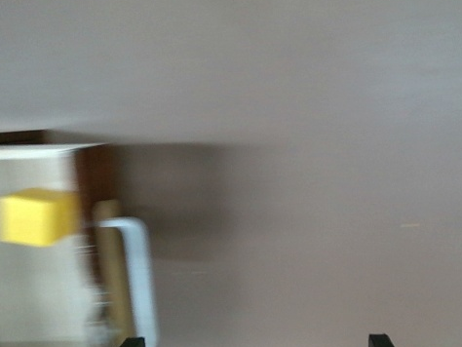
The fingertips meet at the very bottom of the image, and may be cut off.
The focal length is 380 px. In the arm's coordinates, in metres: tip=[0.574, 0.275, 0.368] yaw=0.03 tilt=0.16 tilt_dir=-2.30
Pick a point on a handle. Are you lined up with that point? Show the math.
Handle: pixel (134, 232)
Going straight down, the gripper lands at: (303, 185)
Offset right in the image ≈ -0.214 m
Offset up in the image ≈ -0.049 m
Image right, in the arm's axes = (cos(yaw), sin(yaw)) = (cos(0.03), sin(0.03)) = (1.000, 0.030)
Image up, in the arm's axes = (-sin(yaw), cos(yaw)) = (-0.030, 1.000)
Move = offset right × image right + offset up × image up = -0.214 × (1.000, 0.030) + (-0.049) × (-0.030, 1.000) = (-0.213, -0.055) m
Goal = tip + move = (0.574, 0.275) + (-0.213, -0.055) = (0.361, 0.220) m
Length of the move = √((-0.213)² + (-0.055)²) = 0.220 m
Lined up (within 0.02 m)? 0.220 ≥ 0.02, so no
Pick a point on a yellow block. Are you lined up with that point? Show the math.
Yellow block: pixel (32, 217)
Going straight down, the gripper lands at: (303, 185)
Offset right in the image ≈ -0.290 m
Offset up in the image ≈ -0.009 m
Image right, in the arm's axes = (cos(yaw), sin(yaw)) = (cos(0.03), sin(0.03)) = (1.000, 0.030)
Image up, in the arm's axes = (-sin(yaw), cos(yaw)) = (-0.030, 1.000)
Move = offset right × image right + offset up × image up = -0.290 × (1.000, 0.030) + (-0.009) × (-0.030, 1.000) = (-0.290, -0.018) m
Goal = tip + move = (0.574, 0.275) + (-0.290, -0.018) = (0.284, 0.257) m
Length of the move = √((-0.290)² + (-0.018)²) = 0.291 m
Lined up (within 0.02 m)? 0.291 ≥ 0.02, so no
